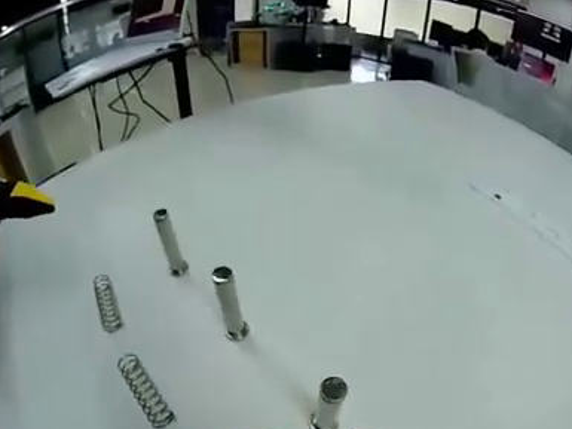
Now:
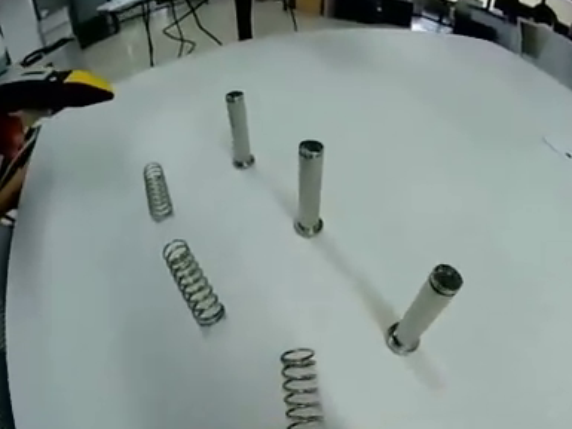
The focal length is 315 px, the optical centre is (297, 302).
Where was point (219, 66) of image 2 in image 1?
[157, 154]
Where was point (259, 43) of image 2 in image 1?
[195, 124]
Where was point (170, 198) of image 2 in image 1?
[118, 309]
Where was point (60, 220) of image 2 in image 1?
[27, 327]
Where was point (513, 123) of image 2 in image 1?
[439, 174]
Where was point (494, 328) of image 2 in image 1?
[412, 398]
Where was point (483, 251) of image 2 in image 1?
[401, 326]
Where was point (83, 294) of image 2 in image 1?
[57, 401]
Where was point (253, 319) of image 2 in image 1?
[197, 420]
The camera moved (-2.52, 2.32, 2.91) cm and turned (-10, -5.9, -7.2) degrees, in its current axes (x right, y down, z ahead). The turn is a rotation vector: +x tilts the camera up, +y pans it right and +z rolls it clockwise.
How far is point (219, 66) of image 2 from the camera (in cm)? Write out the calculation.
Same point in image 1: (157, 154)
Lens distortion: too large to triangulate
Estimated depth ≈ 34.0 cm
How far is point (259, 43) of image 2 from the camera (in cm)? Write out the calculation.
Same point in image 1: (195, 124)
Lens distortion: too large to triangulate
Estimated depth ≈ 39.3 cm
